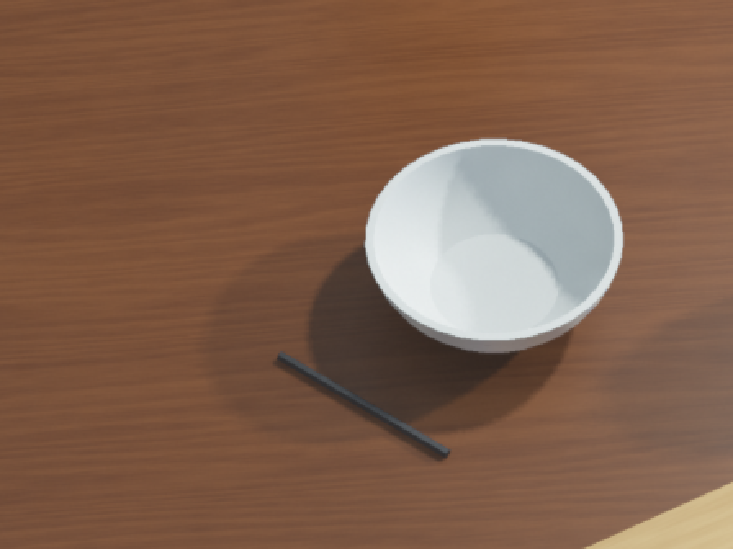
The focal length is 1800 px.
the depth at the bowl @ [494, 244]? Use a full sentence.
The bowl @ [494, 244] lies at roughly 71.0 cm from the camera.
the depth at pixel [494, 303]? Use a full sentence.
Pixel [494, 303] lies at roughly 69.3 cm from the camera.
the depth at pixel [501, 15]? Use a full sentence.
Pixel [501, 15] lies at roughly 79.2 cm from the camera.
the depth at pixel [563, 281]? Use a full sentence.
Pixel [563, 281] lies at roughly 69.5 cm from the camera.
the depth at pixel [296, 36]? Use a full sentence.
Pixel [296, 36] lies at roughly 79.2 cm from the camera.
